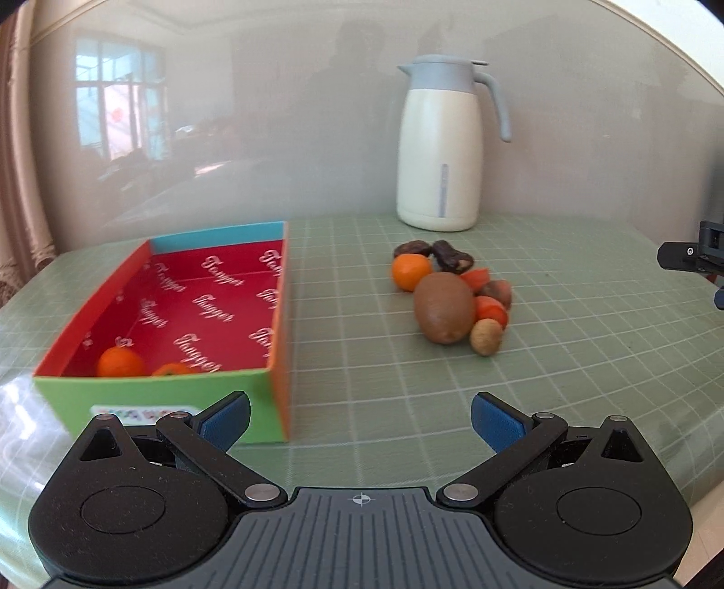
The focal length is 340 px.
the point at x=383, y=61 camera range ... 44.0 centimeters
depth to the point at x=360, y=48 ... 42.5 centimeters
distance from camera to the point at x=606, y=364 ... 22.6 centimeters
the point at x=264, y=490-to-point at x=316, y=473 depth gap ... 10.2 centimeters
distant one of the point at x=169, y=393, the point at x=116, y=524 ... The point at x=169, y=393
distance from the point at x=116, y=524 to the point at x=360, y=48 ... 60.4 centimeters
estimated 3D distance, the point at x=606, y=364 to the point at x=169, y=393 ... 30.9 centimeters
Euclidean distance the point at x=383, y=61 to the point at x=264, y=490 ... 58.6 centimeters
